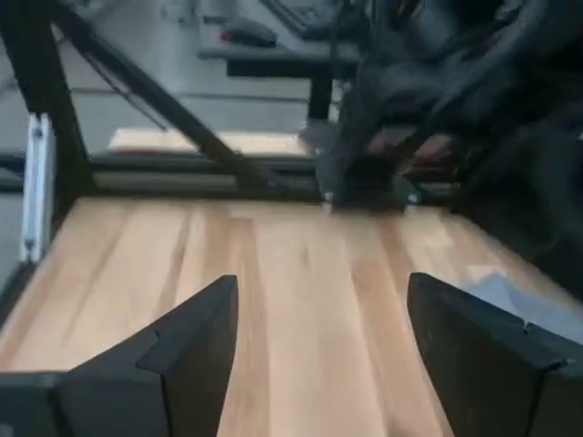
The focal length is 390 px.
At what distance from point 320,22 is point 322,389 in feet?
2.249

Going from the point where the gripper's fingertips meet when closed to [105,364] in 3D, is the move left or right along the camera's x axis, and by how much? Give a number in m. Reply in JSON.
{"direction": "left", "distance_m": 0.038}

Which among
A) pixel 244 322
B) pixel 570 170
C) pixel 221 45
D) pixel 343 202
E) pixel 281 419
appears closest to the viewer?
pixel 570 170

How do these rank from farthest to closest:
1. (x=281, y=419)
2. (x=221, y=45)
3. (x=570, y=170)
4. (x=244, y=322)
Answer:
(x=221, y=45) > (x=244, y=322) > (x=281, y=419) > (x=570, y=170)

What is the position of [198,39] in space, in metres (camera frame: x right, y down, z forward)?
(-0.176, -0.339, 0.745)

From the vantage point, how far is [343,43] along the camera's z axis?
0.761 meters

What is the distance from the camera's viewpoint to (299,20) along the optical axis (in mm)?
797

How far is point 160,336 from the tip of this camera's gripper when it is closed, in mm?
51

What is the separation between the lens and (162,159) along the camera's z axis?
509 millimetres

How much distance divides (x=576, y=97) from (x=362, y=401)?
24.7 centimetres

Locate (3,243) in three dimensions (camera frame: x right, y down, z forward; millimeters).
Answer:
(-295, 25, 397)

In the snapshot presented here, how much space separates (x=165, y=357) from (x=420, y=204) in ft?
1.619

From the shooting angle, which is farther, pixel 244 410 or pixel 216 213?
pixel 216 213

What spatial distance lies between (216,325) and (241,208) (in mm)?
404

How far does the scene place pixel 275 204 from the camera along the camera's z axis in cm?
49.0

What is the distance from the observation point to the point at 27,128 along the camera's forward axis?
394mm

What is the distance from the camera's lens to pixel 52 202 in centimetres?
42.8

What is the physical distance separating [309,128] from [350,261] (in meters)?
0.250

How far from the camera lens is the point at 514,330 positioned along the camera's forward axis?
0.234 feet

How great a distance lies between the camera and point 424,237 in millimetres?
467

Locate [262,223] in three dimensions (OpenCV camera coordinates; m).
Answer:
(-0.033, 0.006, 0.460)

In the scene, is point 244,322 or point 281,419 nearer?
point 281,419

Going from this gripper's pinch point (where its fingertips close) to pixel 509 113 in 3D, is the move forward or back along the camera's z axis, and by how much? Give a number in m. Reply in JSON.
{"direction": "forward", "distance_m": 0.094}

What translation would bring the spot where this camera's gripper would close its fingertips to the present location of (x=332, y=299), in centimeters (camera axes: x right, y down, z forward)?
(3.0, 5.9, 27.5)

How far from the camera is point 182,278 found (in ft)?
1.271

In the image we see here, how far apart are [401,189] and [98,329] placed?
14.42 inches
